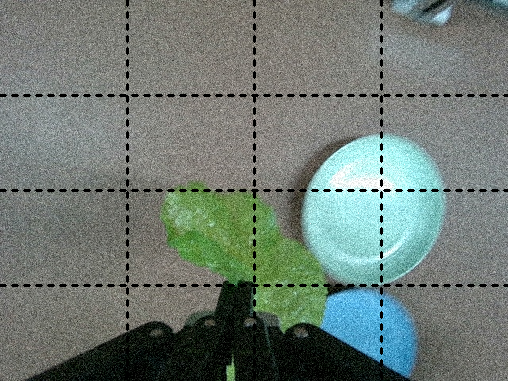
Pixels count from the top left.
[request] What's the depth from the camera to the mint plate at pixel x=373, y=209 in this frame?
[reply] 41.0 cm
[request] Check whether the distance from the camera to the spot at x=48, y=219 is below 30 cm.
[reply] no
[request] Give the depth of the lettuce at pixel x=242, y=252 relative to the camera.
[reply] 15.8 cm
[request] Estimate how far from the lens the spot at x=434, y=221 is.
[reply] 41.8 cm
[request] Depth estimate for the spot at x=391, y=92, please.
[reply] 40.7 cm
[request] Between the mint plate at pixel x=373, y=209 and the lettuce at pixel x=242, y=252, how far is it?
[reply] 30.0 cm
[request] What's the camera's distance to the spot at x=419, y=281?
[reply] 44.8 cm
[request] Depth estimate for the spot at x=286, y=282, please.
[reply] 15.9 cm
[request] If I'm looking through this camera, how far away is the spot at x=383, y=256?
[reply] 42.1 cm
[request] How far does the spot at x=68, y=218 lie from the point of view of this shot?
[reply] 35.8 cm
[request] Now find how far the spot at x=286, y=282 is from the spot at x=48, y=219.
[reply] 32.4 cm
